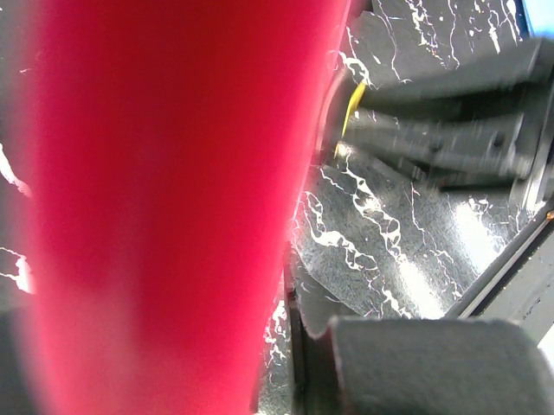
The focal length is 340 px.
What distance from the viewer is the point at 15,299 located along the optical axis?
0.223 metres

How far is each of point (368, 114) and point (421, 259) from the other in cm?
21.1

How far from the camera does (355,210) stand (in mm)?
332

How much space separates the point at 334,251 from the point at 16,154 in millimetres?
261

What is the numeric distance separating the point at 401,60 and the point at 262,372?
0.332m

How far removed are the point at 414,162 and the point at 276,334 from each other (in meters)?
0.192

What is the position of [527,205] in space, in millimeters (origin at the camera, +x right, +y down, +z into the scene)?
(117, -3, 156)

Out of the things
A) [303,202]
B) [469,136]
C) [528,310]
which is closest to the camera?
[469,136]

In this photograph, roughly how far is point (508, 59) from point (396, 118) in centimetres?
7.4

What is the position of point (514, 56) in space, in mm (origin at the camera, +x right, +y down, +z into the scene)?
(111, -72, 157)

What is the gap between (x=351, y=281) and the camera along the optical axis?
336 millimetres

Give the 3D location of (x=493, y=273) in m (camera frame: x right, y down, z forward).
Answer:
(0.277, 0.081, 0.429)

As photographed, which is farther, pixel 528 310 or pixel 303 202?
pixel 528 310

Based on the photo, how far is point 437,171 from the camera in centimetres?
20.1

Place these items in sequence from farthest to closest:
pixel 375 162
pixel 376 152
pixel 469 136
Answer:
pixel 375 162
pixel 376 152
pixel 469 136

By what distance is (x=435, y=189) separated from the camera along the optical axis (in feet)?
0.716

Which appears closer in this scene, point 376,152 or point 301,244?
point 376,152

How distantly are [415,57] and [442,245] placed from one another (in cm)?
20.9

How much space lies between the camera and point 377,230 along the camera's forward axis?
13.60 inches

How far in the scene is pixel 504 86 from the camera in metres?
0.160

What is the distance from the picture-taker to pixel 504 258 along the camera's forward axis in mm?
437

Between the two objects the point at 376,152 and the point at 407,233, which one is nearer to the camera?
the point at 376,152

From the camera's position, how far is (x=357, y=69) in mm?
321
